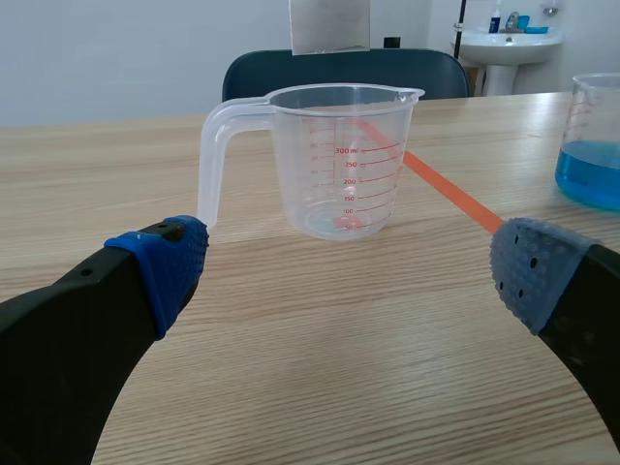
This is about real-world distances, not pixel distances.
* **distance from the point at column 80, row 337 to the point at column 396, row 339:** 0.141 metres
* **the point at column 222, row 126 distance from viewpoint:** 0.221 metres
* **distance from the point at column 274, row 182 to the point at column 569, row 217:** 0.238 metres
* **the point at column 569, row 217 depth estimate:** 0.280 metres
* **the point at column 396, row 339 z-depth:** 0.180 metres
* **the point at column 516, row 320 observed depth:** 0.188 metres
